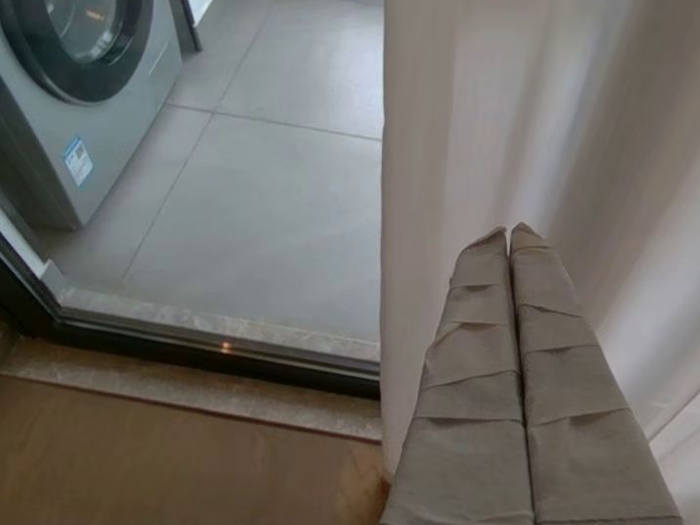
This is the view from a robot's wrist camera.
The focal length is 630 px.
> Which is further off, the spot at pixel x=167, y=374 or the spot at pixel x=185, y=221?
The spot at pixel x=185, y=221 lies farther out.
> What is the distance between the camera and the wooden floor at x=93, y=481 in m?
1.16m or so.
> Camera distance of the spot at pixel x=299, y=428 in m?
Roughly 1.18m from the viewpoint.
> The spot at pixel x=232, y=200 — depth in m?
Around 1.51m.
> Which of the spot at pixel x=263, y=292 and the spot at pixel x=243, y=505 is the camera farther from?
I'd go with the spot at pixel x=263, y=292.
